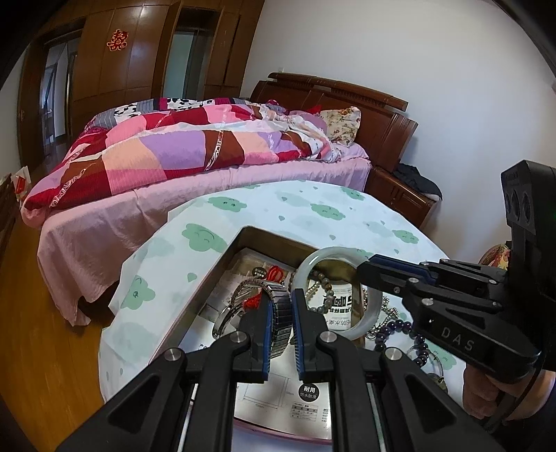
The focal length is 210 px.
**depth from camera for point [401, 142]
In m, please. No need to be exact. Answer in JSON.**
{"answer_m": 1.3}

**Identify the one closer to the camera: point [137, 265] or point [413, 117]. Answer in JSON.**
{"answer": "point [137, 265]"}

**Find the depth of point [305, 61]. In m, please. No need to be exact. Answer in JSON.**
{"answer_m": 1.8}

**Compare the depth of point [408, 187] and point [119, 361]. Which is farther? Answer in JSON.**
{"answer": "point [408, 187]"}

